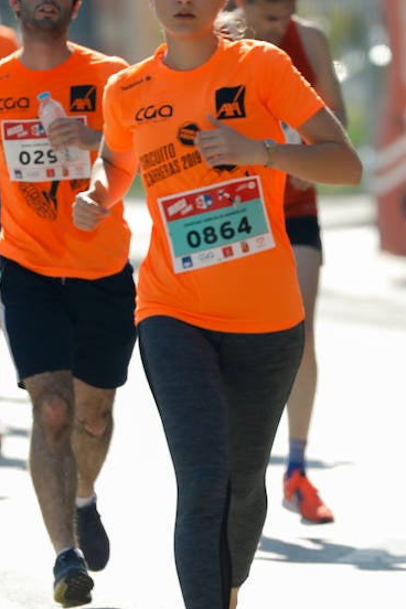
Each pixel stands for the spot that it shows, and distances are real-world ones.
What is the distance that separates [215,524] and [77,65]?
4.20 m

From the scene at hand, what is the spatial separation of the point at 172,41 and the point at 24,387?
10.8 ft

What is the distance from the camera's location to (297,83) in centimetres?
1153

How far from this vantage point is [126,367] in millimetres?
15585

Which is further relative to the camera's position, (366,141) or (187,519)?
(366,141)

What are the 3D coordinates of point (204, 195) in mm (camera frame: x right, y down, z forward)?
(4, -257, 11549)

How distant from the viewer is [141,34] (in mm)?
74093

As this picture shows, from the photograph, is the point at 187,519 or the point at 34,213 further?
the point at 34,213

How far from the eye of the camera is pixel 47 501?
47.2ft

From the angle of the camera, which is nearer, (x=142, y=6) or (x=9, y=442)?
(x=9, y=442)

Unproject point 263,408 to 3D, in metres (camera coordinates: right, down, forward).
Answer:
(0.14, 0.25, 11.65)

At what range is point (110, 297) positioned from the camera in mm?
15196

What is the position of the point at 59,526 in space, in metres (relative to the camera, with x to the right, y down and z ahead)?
(-0.42, 0.65, 14.34)

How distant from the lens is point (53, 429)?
569 inches

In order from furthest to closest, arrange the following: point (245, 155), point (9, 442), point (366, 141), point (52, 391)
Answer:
point (366, 141)
point (9, 442)
point (52, 391)
point (245, 155)

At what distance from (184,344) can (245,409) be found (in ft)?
0.96

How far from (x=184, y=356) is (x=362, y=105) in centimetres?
6483

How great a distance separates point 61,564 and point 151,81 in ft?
9.14

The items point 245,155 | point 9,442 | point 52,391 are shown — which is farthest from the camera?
point 9,442

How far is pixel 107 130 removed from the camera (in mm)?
12191

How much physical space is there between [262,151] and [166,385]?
631 mm

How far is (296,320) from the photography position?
38.3 ft

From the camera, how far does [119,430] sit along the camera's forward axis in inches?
929
